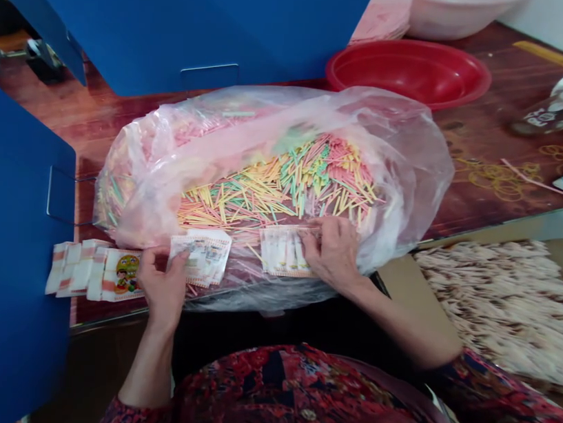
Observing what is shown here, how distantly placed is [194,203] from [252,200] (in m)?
0.12

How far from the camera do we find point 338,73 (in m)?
0.63

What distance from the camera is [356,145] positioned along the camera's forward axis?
480 millimetres

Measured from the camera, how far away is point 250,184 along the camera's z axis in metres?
0.44

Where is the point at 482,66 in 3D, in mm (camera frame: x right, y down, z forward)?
(375, -377, 558)

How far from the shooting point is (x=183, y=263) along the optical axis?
301mm

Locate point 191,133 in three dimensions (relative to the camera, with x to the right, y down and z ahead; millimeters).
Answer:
(-165, -192, 371)

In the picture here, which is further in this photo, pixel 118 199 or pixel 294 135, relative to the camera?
pixel 294 135

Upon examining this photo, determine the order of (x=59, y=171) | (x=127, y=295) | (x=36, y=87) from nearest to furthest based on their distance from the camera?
1. (x=127, y=295)
2. (x=59, y=171)
3. (x=36, y=87)

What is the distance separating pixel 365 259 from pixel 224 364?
30.8cm

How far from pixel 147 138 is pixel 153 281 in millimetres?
338

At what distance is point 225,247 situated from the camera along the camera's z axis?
1.183 feet

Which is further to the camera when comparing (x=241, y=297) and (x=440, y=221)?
(x=440, y=221)

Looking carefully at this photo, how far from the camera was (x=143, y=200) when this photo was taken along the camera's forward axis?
273 mm

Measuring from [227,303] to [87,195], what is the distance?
16.60 inches

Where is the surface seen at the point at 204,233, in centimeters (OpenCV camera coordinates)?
(-13.8, 5.3, 36.2)

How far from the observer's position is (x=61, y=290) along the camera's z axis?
0.785 ft

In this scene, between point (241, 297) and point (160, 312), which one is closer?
point (160, 312)

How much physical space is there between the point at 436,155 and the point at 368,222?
0.557 feet

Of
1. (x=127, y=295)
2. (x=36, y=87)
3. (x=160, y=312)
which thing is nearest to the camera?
(x=160, y=312)

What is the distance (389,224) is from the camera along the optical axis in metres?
0.46

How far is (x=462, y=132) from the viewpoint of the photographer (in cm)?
63.0

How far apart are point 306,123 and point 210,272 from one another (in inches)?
15.80
